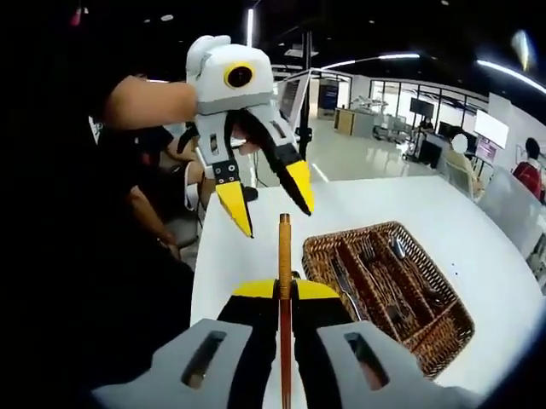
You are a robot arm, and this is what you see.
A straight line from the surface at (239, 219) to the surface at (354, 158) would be 352.4 centimeters long.
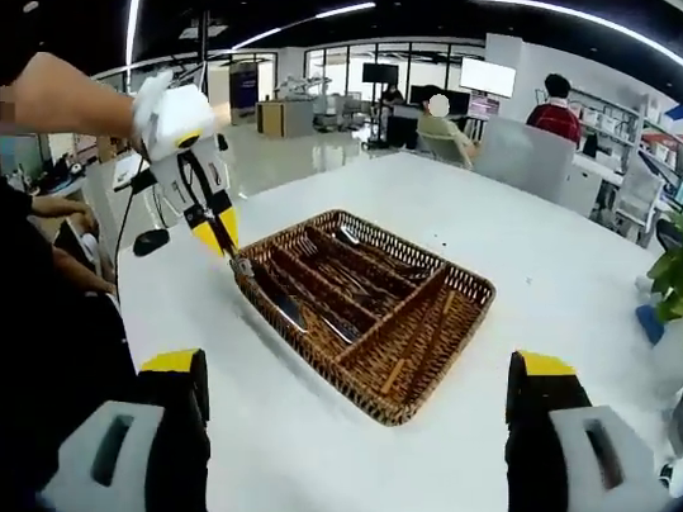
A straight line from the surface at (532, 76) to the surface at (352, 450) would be 606.7 centimeters long.
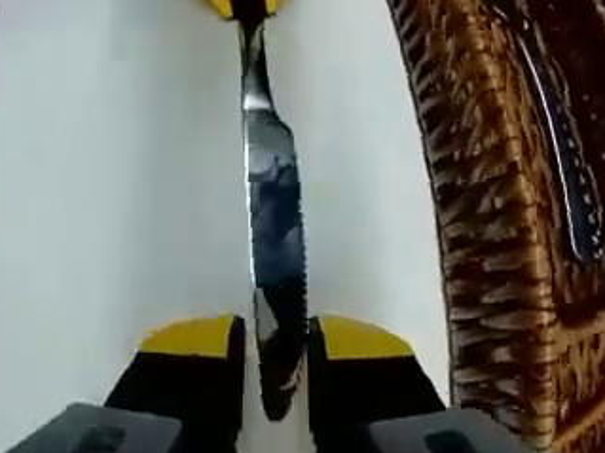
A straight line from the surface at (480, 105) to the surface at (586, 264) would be 9.3 centimeters long.
